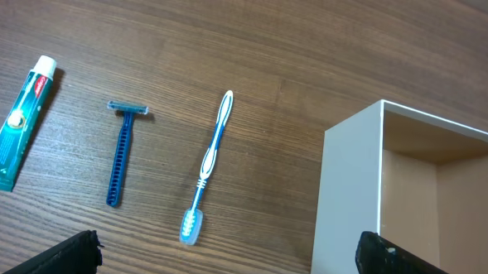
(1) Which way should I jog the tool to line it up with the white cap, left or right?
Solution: left
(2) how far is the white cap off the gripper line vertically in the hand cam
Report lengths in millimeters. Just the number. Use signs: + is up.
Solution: 28
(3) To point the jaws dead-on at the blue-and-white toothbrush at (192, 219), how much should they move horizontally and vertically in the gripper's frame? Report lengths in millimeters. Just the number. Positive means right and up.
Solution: (-37, -113)
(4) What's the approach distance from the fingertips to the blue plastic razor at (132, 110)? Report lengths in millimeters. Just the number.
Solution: 214
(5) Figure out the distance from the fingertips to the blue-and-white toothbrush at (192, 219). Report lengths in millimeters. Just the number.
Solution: 188
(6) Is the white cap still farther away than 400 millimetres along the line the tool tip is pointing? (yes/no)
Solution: no
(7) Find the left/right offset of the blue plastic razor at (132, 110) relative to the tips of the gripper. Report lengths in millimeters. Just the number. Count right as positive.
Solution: -107
